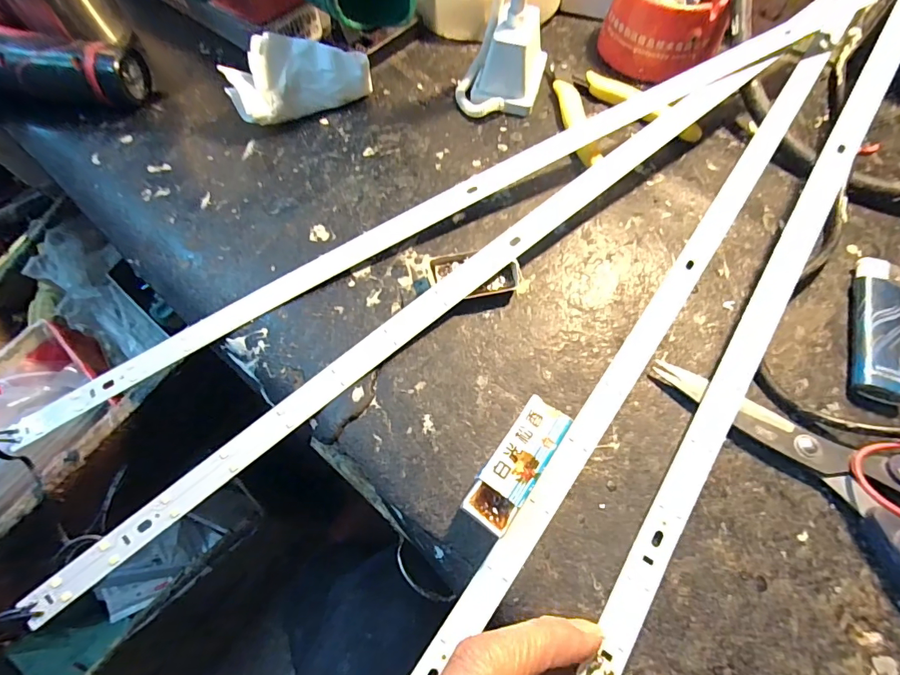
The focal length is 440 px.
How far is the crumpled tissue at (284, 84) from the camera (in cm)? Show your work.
Opposite edges: (224, 92), (364, 53)
Real span ≈ 9.9 cm
Span in the image = sqrt((364 - 224)^2 + (92 - 53)^2) = 145 px
Depth = focal length * real span / span in the image = 440 * 9.9 / 145 = 30.0 cm
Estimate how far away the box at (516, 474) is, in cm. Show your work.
Opposite edges: (555, 408), (479, 522)
Real span ≈ 6.2 cm
Span in the image = sqrt((555 - 479)^2 + (522 - 408)^2) = 137 px
Depth = focal length * real span / span in the image = 440 * 6.2 / 137 = 19.9 cm
